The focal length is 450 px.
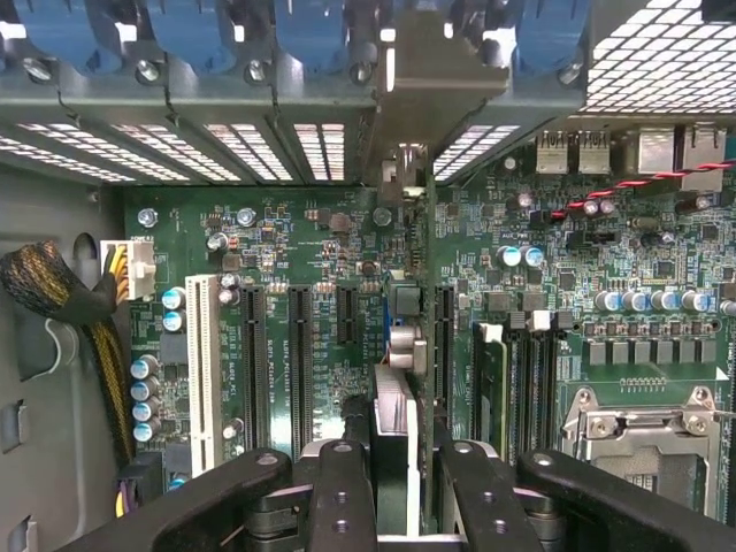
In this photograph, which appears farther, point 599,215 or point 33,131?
point 599,215

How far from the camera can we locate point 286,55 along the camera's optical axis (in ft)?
0.278

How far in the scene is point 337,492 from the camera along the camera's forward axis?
3.42 inches

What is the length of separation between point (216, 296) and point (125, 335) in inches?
1.64

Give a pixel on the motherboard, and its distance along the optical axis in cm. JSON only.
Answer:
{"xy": [321, 246], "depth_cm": 19.6}

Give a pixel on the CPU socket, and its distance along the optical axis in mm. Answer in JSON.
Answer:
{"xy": [644, 427], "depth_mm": 203}

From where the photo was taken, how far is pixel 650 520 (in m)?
0.079

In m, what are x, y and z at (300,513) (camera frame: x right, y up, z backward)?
(-0.014, -0.050, -0.098)

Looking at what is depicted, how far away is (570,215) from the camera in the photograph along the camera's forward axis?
0.198 m

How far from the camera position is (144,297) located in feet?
0.624

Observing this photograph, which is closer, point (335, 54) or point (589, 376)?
point (335, 54)

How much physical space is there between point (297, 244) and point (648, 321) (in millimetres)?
162

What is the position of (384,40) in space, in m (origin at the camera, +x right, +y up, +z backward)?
(0.003, 0.046, -0.086)

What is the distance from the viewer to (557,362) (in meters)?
0.199

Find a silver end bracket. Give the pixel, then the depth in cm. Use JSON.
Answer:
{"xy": [443, 86], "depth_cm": 8.3}

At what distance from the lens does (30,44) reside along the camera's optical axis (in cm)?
8.2

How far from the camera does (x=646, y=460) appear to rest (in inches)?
8.08

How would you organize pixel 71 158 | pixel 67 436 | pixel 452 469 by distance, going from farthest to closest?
pixel 67 436, pixel 71 158, pixel 452 469

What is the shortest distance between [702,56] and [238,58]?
0.116m

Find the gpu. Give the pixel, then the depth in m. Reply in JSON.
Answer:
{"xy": [399, 419], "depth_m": 0.121}

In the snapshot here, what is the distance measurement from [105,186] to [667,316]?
25.1cm
